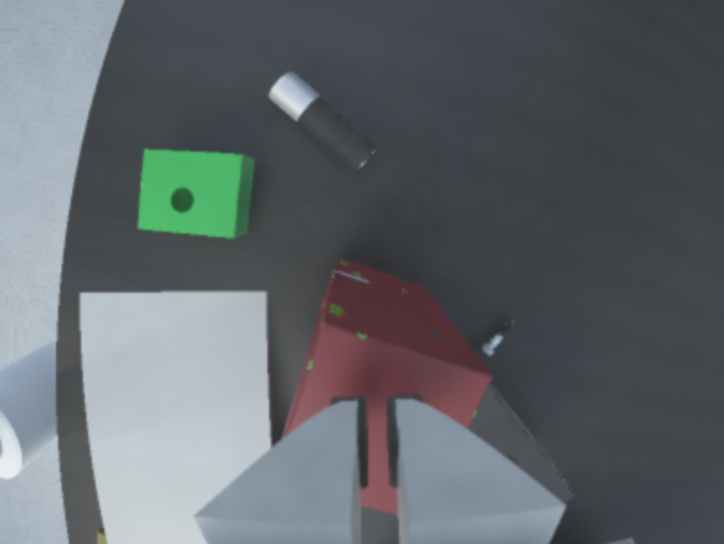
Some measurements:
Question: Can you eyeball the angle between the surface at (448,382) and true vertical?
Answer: 90°.

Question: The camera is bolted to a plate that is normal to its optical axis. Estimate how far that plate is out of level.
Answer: 10°.

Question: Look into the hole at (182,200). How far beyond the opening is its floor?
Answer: 1.4 centimetres.

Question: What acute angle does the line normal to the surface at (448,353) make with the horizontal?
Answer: 0°.

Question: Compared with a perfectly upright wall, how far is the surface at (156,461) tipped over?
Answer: 77°.

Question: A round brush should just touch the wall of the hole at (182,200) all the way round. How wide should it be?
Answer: 1.5 centimetres.

